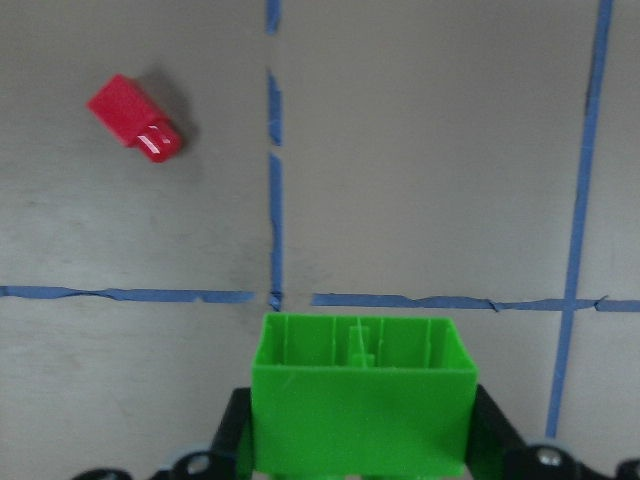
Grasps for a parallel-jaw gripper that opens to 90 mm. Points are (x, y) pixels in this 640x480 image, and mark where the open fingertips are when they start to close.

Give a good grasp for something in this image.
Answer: [[120, 150], [172, 96]]

